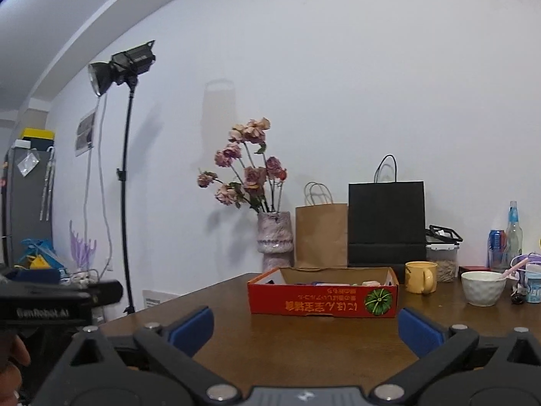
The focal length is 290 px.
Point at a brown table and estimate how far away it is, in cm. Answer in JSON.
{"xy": [306, 344], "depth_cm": 46.0}
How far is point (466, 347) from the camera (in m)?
0.072
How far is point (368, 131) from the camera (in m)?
0.986
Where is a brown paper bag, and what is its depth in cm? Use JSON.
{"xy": [320, 235], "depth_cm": 101.0}
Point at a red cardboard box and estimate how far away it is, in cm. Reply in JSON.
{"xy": [323, 302], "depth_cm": 59.1}
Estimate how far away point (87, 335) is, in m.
0.068
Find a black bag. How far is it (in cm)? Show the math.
Position in the image: (385, 225)
Edges: (347, 218), (424, 218)
Size in the image = 424 - 347 = 77 px
True size: about 25.1 cm
Distance from the camera = focal length * true size / size in the image = 290 * 25.1 / 77 = 94.5 cm
